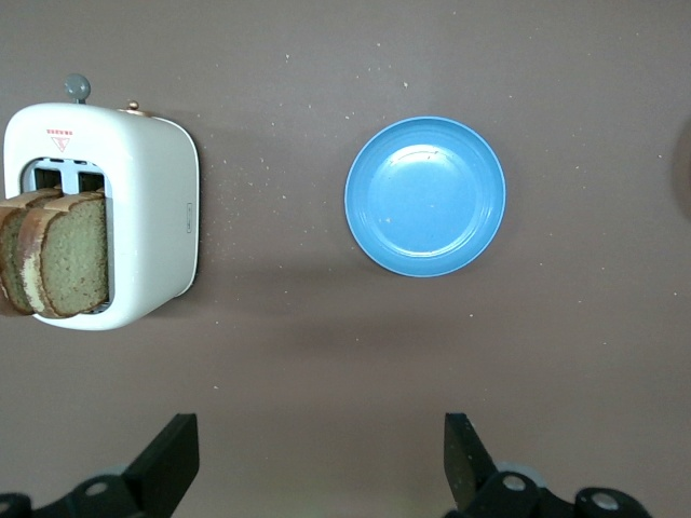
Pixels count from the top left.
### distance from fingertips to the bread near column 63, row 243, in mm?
My estimate: 310 millimeters.

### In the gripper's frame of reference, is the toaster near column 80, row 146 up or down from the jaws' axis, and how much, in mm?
The TCP, moving up or down in the gripper's own frame to center on the toaster near column 80, row 146, needs to go 151 millimeters up.

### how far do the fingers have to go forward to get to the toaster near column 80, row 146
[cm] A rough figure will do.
23 centimeters along the approach axis.

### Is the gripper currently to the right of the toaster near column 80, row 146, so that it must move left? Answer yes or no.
yes

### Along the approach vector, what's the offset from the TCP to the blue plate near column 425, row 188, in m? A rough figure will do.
0.38 meters in the pointing direction.

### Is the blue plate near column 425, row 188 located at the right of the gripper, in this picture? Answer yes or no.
yes

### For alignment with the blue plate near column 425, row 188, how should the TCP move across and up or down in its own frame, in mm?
The gripper should go 107 millimeters right and 125 millimeters up.

